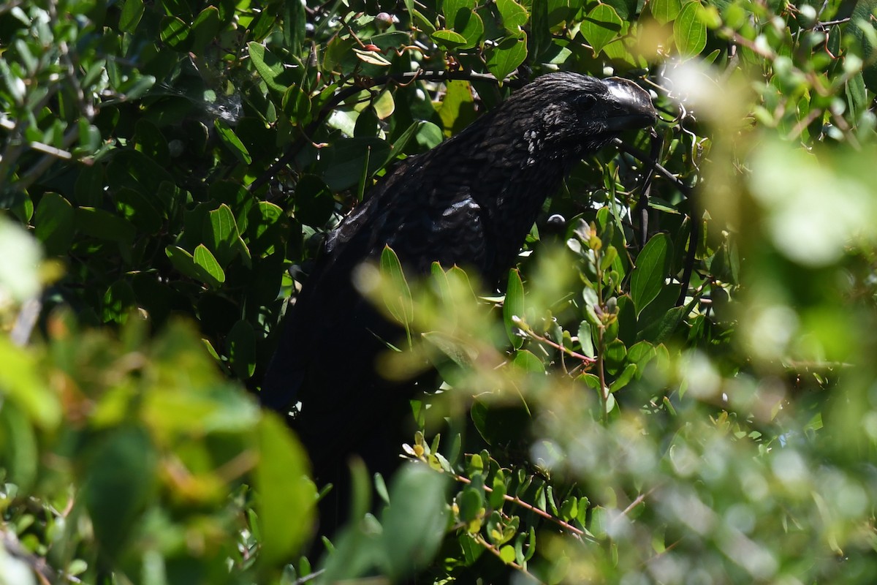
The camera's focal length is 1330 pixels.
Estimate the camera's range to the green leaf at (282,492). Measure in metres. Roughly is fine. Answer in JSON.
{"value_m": 0.40}
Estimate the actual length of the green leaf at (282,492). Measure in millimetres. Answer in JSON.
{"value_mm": 43}
